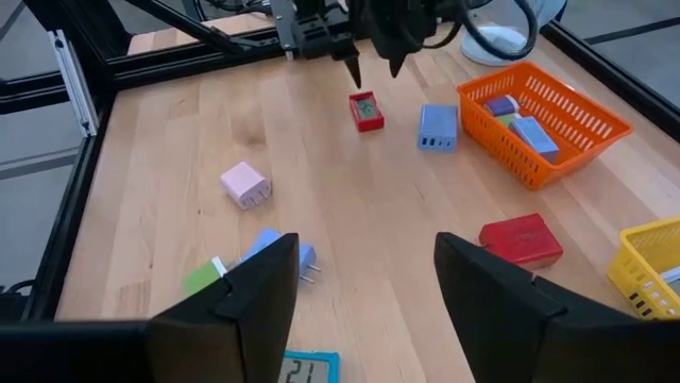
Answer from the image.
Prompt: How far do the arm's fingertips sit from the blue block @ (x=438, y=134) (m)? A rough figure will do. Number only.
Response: 0.33

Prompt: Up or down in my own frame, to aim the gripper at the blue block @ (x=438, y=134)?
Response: down

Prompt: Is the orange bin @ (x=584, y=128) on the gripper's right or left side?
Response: right

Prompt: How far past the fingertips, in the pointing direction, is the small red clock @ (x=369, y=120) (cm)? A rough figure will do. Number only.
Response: 36

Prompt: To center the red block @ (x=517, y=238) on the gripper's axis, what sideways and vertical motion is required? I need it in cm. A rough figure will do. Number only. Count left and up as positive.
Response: -16, -10

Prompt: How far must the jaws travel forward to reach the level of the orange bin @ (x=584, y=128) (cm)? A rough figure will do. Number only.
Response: 30

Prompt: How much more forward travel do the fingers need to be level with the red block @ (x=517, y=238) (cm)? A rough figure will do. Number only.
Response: 19

